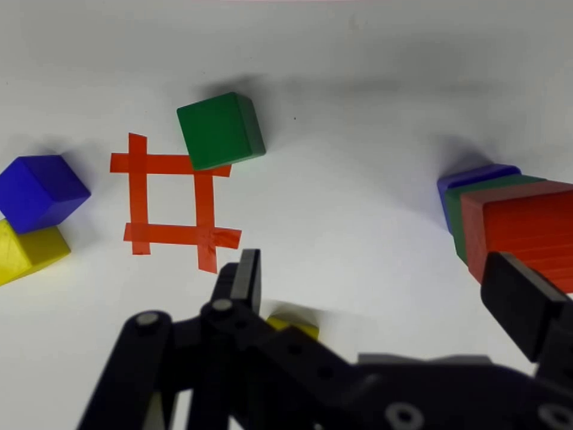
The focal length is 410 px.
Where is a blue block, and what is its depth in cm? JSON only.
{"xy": [37, 192], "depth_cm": 34.7}
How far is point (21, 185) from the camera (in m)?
0.348
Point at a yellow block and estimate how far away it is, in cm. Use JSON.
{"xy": [14, 254], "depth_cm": 36.1}
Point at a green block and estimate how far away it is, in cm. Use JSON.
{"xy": [218, 120], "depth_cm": 31.0}
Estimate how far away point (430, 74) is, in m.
0.327
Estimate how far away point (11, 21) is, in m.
0.379
